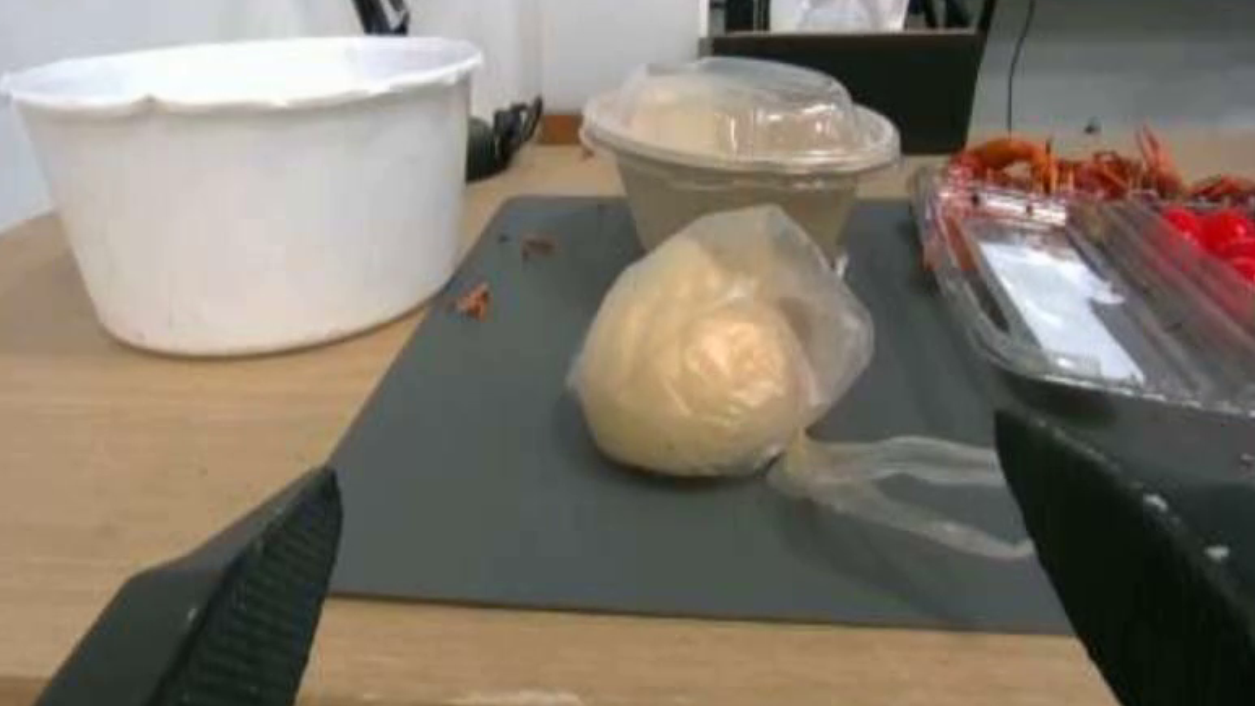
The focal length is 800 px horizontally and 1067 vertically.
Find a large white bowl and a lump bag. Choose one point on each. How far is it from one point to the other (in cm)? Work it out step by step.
Large white bowl: pixel (250, 187), depth: about 33.1 cm
Lump bag: pixel (703, 364), depth: about 25.1 cm
Offset across the image: about 18.7 cm
Depth offset = 33.1 - 25.1 = 8.0 cm
Total distance = sqrt(offset across the image^2 + depth offset^2) = sqrt(18.7^2 + 8.0^2) = 20.3 cm
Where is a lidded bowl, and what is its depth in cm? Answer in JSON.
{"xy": [737, 151], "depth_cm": 35.2}
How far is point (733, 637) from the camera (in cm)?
21.2
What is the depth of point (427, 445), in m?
0.30
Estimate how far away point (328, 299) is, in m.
0.37
